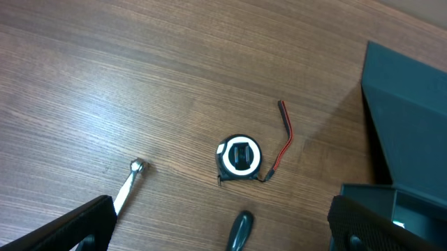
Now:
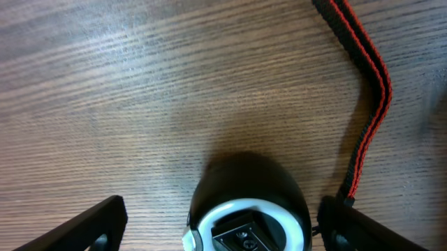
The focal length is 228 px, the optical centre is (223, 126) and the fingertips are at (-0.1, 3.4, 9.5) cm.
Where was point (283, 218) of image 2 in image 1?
[255, 148]
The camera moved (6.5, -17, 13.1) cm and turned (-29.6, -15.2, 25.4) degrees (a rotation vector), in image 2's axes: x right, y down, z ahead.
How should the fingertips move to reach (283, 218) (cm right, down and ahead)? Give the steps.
Same point in image 1: (255, 148)
Lens distortion: small
Without the rotation = (255, 148) rotated by (29.6, 15.2, -25.4) degrees = (306, -12)
Shift in y = -12 - 218 = -230 px
Pixels from centre = -12 - 126 = -138 px
Depth = (focal length × move down - pixels from centre × move ahead) / shift = (228 × (-17) - (-138) × 13.1) / (-230) = (-3876 - (-1807.8)) / (-230) = -2068.2 / (-230) = 9.0 cm
Right of the camera = (x - centre x) × depth / focal length = (283 - 223) × 9.0 / 228 = 2.4 cm
Down from the camera = (y - centre y) × depth / focal length = (218 - 126) × 9.0 / 228 = 3.6 cm
From the fingertips = (right, down, depth) - fingertips = (2.4, 3.6, 9.0) - (-0.1, 3.4, 9.5) = (2.5, 0.2, -0.5) cm
If I closed now, would that point be between the fingertips? maybe
